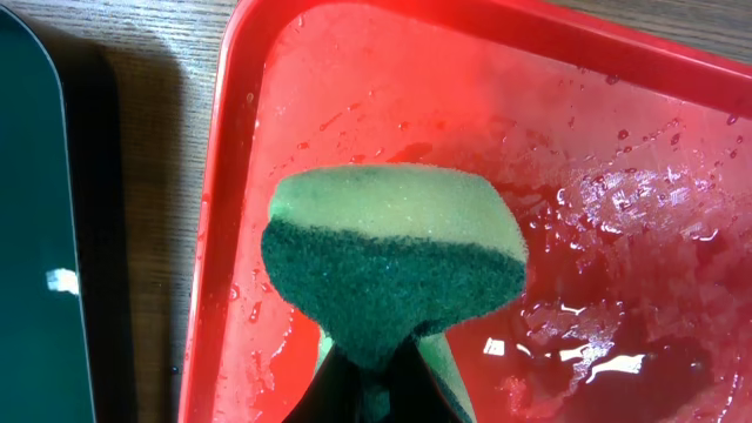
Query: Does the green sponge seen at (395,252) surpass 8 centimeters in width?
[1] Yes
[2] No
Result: [2]
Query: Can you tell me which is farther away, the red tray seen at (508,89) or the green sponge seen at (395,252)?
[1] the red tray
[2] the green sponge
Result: [1]
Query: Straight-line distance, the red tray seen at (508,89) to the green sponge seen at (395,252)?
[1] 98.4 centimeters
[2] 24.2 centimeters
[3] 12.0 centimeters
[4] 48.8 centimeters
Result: [3]
